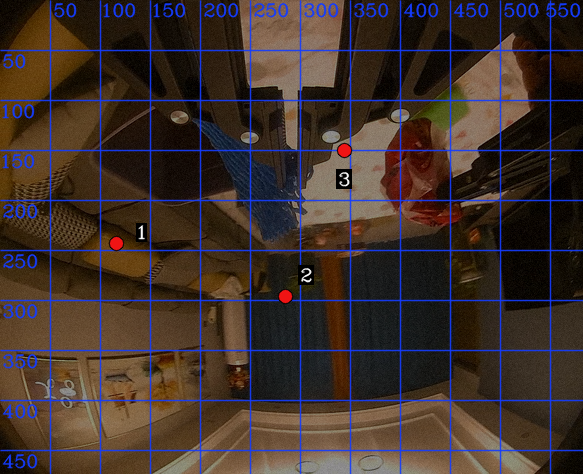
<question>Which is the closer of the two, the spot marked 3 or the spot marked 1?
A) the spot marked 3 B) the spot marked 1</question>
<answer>A) the spot marked 3</answer>
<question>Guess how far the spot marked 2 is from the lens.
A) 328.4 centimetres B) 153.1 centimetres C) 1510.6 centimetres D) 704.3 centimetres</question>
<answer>A) 328.4 centimetres</answer>
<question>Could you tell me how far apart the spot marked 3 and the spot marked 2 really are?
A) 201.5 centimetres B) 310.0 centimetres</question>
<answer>B) 310.0 centimetres</answer>
